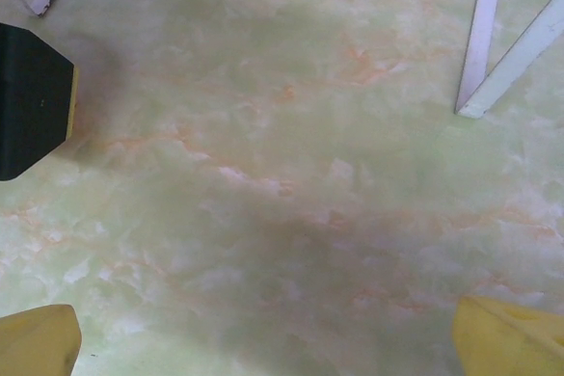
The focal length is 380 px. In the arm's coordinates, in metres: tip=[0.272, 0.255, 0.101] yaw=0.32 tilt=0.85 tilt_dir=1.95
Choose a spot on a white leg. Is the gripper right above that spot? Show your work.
White leg: pixel (546, 29)
Going straight down, the gripper lands at: (277, 327)
Error right in the picture ~ 0.108 m
Error up in the picture ~ 0.101 m
Picture right, in the arm's axes = (cos(yaw), sin(yaw)) = (cos(0.32), sin(0.32)) = (0.949, 0.315)
Picture up, in the arm's axes = (-sin(yaw), cos(yaw)) = (-0.315, 0.949)
Move = error right * picture right + error up * picture up = 0.108 * (0.949, 0.315) + 0.101 * (-0.315, 0.949) = (0.071, 0.130) m
New position = tip + move = (0.272, 0.255) + (0.071, 0.130) = (0.343, 0.385) m
Length of the move = sqrt(0.071**2 + 0.130**2) = 0.148 m
Lined up (within 0.02 m)? 0.148 >= 0.02, so no
